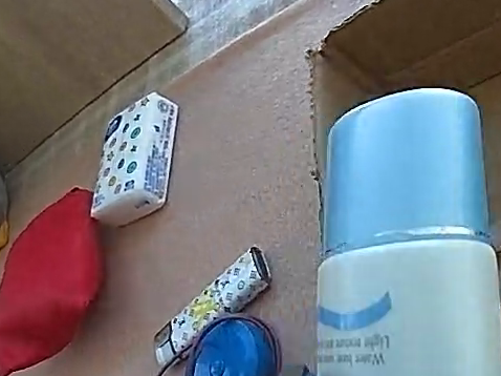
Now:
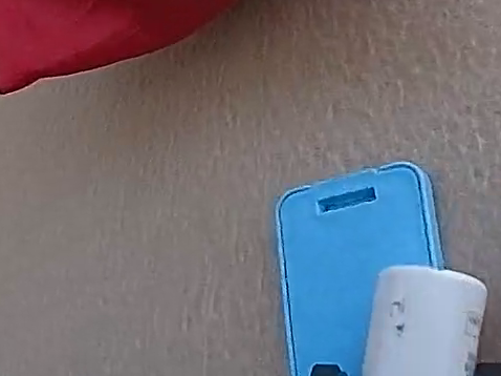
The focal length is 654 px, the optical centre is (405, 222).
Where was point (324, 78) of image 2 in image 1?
[112, 357]
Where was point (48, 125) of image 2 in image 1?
out of view
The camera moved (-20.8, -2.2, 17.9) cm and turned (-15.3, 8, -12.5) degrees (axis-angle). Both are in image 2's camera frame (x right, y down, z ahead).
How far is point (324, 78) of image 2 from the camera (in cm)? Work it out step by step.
In image 1: (112, 357)
Lens distortion: too large to triangulate
Estimated depth ≈ 15.6 cm
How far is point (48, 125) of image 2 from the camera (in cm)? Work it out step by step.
In image 1: out of view, so can't triangulate
Estimated depth ≈ 19.2 cm
